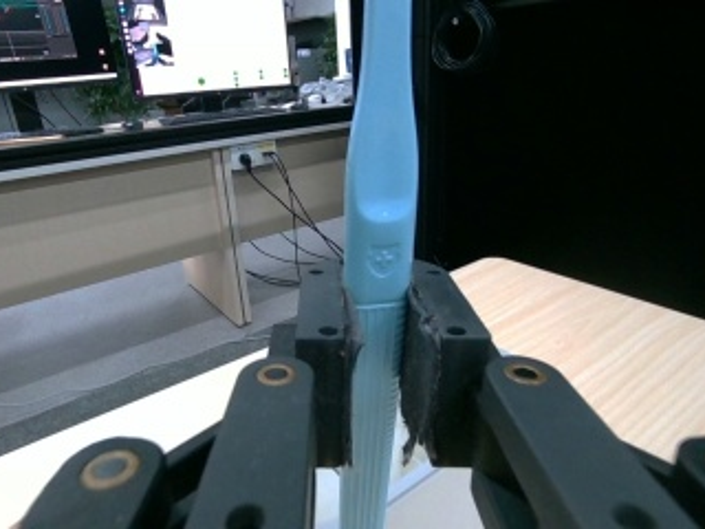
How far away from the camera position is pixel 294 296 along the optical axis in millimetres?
2009

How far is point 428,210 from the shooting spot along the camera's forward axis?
1.447 metres

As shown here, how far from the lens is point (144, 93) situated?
1.592 m

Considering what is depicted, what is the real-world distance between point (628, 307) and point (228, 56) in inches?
63.67

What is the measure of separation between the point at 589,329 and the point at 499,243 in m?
0.883

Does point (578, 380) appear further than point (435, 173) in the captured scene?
No

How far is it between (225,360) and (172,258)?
38.9 cm

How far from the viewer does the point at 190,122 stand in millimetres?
1105

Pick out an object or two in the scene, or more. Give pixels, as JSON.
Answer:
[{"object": "toothbrush", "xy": [380, 210]}]

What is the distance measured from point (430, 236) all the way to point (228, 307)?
83.6 centimetres

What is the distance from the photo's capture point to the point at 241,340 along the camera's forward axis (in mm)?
1728

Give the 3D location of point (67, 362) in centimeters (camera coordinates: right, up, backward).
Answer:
(-101.5, -34.9, -164.3)

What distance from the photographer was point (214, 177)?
59.65 inches

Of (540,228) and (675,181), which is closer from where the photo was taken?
(675,181)

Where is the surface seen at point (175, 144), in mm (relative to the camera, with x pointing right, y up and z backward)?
(-382, 259, -1008)

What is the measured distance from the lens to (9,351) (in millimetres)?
1718

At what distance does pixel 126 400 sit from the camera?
144.5 centimetres

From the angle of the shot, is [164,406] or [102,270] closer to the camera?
[164,406]
